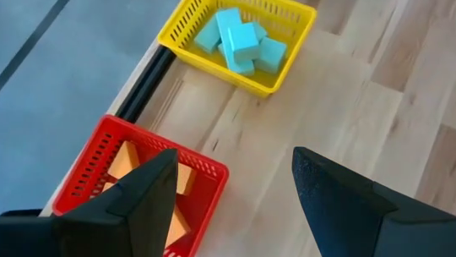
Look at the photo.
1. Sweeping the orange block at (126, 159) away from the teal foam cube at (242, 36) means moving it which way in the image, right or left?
Left
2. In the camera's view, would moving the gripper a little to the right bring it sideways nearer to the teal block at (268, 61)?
Yes
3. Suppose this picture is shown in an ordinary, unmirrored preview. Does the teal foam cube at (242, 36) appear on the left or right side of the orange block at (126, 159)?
Right
